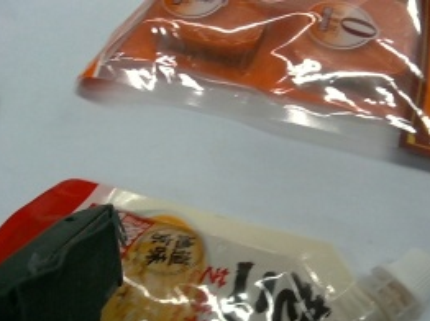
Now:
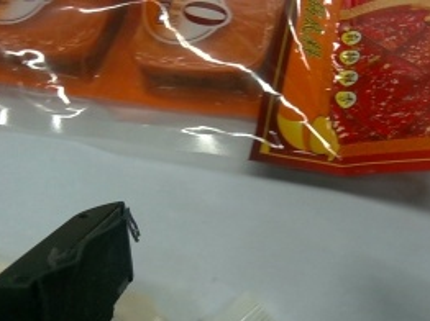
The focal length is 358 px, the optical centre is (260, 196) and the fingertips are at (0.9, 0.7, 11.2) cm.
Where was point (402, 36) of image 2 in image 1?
out of view
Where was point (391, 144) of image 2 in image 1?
out of view
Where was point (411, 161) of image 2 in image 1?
out of view
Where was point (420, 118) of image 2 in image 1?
out of view
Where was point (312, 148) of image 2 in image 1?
out of view
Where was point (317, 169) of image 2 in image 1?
out of view
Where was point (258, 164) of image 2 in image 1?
[402, 153]
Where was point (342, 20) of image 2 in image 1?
out of view
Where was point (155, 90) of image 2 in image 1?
[309, 86]
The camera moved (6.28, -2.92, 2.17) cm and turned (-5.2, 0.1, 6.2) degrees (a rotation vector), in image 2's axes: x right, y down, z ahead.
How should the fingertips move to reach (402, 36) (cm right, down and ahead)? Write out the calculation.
In image 1: out of view, so can't triangulate
Depth by eye ≈ 14.9 cm
Right of the camera = (x − centre x) × depth ÷ focal length = (402 − 260) × 14.9 ÷ 358 = 5.9 cm
Down from the camera = (y − centre y) × depth ÷ focal length = (36 − 196) × 14.9 ÷ 358 = -6.7 cm
Offset = (right, down, depth) − fingertips = (5.9, -6.7, 14.9) − (0.9, 0.7, 11.2) = (5.0, -7.4, 3.7) cm
Between the fingers? no
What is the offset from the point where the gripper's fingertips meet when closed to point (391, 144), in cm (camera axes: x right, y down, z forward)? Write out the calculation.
In image 1: out of view, so can't triangulate
Depth by eye ≈ 12.7 cm
Right of the camera = (x − centre x) × depth ÷ focal length = (391 − 260) × 12.7 ÷ 358 = 4.6 cm
Down from the camera = (y − centre y) × depth ÷ focal length = (144 − 196) × 12.7 ÷ 358 = -1.8 cm
Offset = (right, down, depth) − fingertips = (4.6, -1.8, 12.7) − (0.9, 0.7, 11.2) = (3.7, -2.5, 1.5) cm
Between the fingers? no
